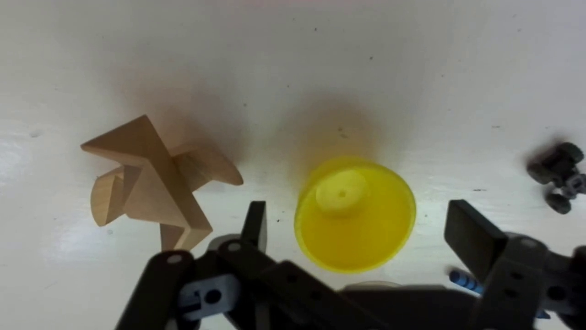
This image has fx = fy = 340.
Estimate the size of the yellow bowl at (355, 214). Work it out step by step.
True size ≈ 5.7 cm
Edge pixels: (299, 197), (408, 237)
Apparent size = √((408 − 299)² + (237 − 197)²) = 116 px
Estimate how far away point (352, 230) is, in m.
0.182
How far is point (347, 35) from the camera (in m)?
0.163
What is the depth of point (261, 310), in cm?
9.6
